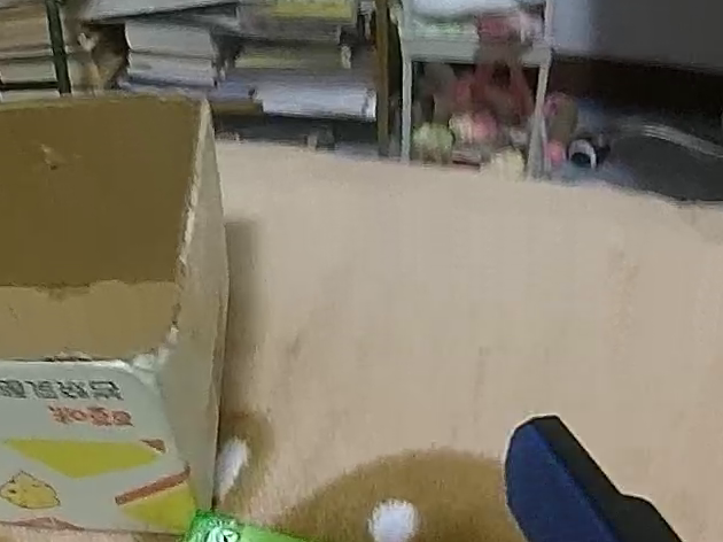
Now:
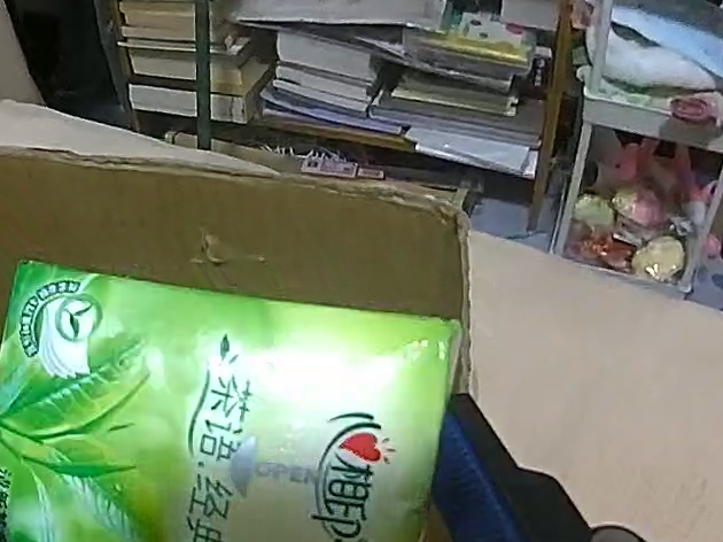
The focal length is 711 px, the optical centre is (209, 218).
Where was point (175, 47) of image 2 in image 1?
[34, 52]
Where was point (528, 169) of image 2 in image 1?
[369, 110]
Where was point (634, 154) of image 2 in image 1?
[468, 83]
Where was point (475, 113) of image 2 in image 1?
[314, 69]
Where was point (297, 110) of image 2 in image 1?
[153, 92]
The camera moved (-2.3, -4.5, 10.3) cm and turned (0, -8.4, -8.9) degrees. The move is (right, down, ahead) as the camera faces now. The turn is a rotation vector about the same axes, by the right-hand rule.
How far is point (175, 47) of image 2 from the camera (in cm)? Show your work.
In image 1: (34, 52)
Lens distortion: small
Without the rotation = (34, 52) rotated by (0, 8.4, 8.9) degrees = (168, 39)
Parallax in y = 39 - 47 = -8 px, too small to triangulate
Estimated depth ≈ 105.3 cm
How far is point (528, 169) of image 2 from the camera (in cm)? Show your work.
In image 1: (369, 110)
Lens distortion: too large to triangulate
Estimated depth ≈ 92.0 cm
